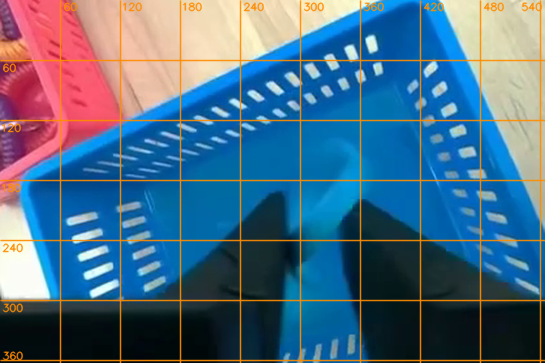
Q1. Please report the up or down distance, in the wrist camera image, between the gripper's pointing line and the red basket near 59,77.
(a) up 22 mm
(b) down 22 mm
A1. a

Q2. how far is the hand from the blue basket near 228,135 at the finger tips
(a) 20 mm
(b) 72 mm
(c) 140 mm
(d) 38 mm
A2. b

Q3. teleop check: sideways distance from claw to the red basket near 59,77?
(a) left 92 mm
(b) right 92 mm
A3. a

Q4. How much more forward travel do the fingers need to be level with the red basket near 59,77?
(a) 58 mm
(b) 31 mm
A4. a

